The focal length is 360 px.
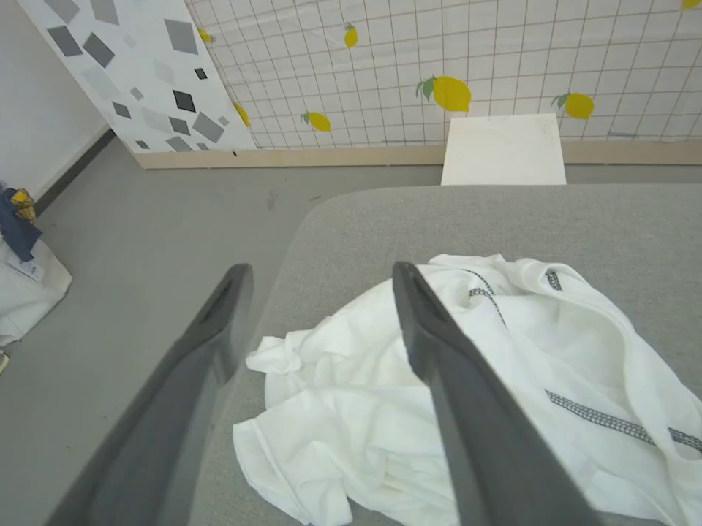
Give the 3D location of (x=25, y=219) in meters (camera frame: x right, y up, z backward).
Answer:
(-0.861, 0.114, -0.835)

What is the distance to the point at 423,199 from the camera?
1.417 feet

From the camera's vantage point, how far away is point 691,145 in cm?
78.8

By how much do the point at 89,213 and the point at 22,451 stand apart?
0.802 m

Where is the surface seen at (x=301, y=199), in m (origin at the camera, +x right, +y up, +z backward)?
(-0.142, 0.181, -1.007)

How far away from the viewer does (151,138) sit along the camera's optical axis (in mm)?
1104

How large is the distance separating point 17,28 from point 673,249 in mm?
1813

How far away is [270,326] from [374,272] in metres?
0.122

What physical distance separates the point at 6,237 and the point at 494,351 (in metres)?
1.120

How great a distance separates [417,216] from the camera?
412 mm

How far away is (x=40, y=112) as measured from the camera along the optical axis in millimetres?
1182

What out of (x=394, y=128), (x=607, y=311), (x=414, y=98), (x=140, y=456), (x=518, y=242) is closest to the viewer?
(x=140, y=456)

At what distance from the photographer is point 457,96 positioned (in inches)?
32.06

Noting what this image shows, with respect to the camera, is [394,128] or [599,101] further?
[394,128]

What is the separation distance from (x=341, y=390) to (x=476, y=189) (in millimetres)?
295

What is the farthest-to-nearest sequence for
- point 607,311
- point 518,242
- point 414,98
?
1. point 414,98
2. point 518,242
3. point 607,311

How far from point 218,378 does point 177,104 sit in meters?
1.120

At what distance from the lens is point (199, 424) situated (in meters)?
0.068

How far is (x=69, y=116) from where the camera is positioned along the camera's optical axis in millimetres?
1290

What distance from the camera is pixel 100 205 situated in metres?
1.199

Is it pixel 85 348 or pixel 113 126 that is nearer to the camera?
pixel 85 348

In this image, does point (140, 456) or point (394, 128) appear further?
point (394, 128)

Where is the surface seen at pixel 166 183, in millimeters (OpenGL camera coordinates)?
(-657, 283, -1199)
